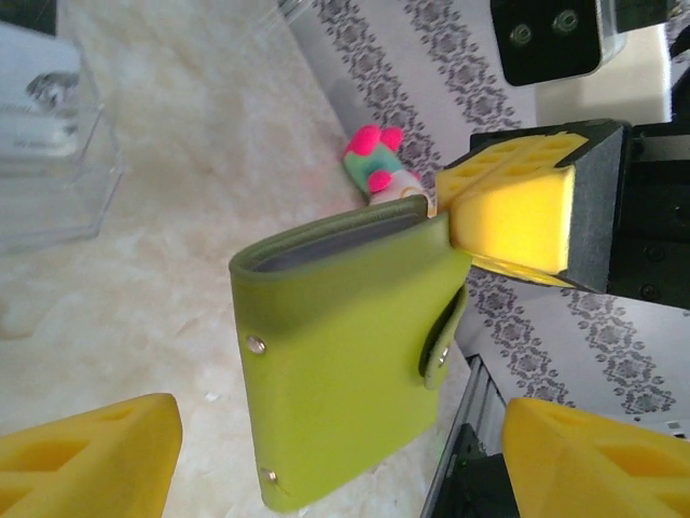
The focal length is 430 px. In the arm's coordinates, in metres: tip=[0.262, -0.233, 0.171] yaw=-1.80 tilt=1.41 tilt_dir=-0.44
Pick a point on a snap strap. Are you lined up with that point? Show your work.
Snap strap: at (438, 365)
Where the gripper would land if it went straight down: below the picture
Error right in the picture: about 0.054 m
Error up in the picture: about 0.043 m
Picture right, in the arm's axes = (cos(yaw), sin(yaw)) = (cos(-1.80), sin(-1.80)) = (-0.227, -0.974)
Picture up, in the arm's axes = (-sin(yaw), cos(yaw)) = (0.974, -0.227)
Move = error right * picture right + error up * picture up = 0.054 * (-0.227, -0.974) + 0.043 * (0.974, -0.227) = (0.030, -0.062) m
Target = tip + move = (0.262, -0.233) + (0.030, -0.062) = (0.292, -0.295) m
Length of the move = sqrt(0.030^2 + (-0.062)^2) = 0.069 m
Lined up (within 0.02 m)? 0.069 >= 0.02, so no
